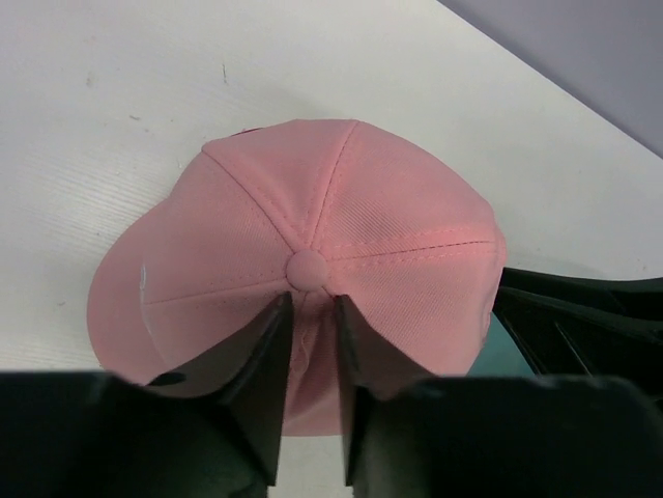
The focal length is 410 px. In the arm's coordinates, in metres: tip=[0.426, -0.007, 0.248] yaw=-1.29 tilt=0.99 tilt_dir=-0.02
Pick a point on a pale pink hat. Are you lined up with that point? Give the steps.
Pale pink hat: pixel (342, 198)
Spot straight below the gripper: (315, 300)
Gap right in the image ≈ 0.010 m
Gap up in the image ≈ 0.039 m
Image right, in the arm's axes = (cos(yaw), sin(yaw)) = (cos(-1.29), sin(-1.29)) = (0.277, -0.961)
Image up, in the arm's axes = (-sin(yaw), cos(yaw)) = (0.961, 0.277)
Move = gap right * image right + gap up * image up = 0.010 * (0.277, -0.961) + 0.039 * (0.961, 0.277) = (0.040, 0.001) m
Target = tip + move = (0.426, -0.007) + (0.040, 0.001) = (0.466, -0.006) m
Distance to move = sqrt(0.040^2 + 0.001^2) = 0.040 m
Lined up (within 0.02 m)? 0.040 >= 0.02, so no
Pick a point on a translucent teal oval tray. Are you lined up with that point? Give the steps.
Translucent teal oval tray: pixel (497, 343)
Spot straight below the gripper: (315, 300)
Gap right in the image ≈ 0.320 m
Gap up in the image ≈ -0.074 m
Image right, in the arm's axes = (cos(yaw), sin(yaw)) = (cos(-1.29), sin(-1.29)) = (0.277, -0.961)
Image up, in the arm's axes = (-sin(yaw), cos(yaw)) = (0.961, 0.277)
Move = gap right * image right + gap up * image up = 0.320 * (0.277, -0.961) + (-0.074) * (0.961, 0.277) = (0.018, -0.328) m
Target = tip + move = (0.426, -0.007) + (0.018, -0.328) = (0.444, -0.335) m
Distance to move = sqrt(0.018^2 + (-0.328)^2) = 0.328 m
Lined up (within 0.02 m)? 0.328 >= 0.02, so no
